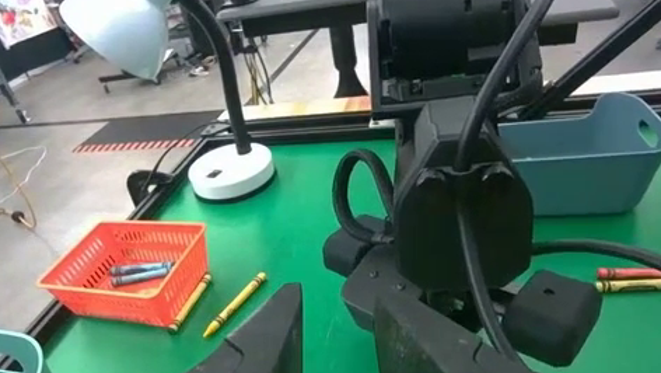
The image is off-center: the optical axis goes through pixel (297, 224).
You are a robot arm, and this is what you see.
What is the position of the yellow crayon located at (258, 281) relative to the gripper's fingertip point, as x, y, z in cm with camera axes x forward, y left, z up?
(36.4, 5.1, -4.0)

